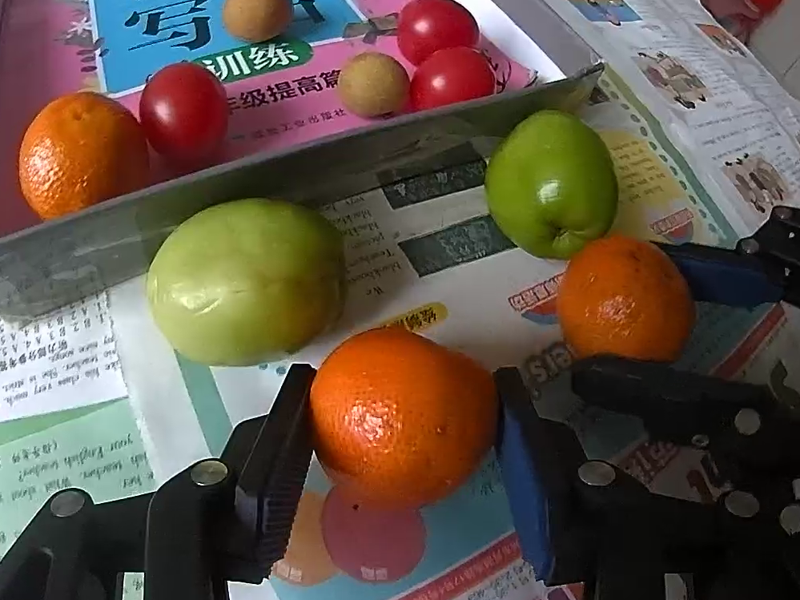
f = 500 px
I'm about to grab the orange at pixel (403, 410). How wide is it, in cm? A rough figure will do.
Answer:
Maybe 4 centimetres.
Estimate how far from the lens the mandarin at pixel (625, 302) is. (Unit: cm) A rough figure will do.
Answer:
12 centimetres or so.
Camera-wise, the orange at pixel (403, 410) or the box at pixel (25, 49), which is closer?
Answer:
That would be the orange.
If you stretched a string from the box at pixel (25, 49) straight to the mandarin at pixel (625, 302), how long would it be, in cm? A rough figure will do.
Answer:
Straight line: 24 centimetres.
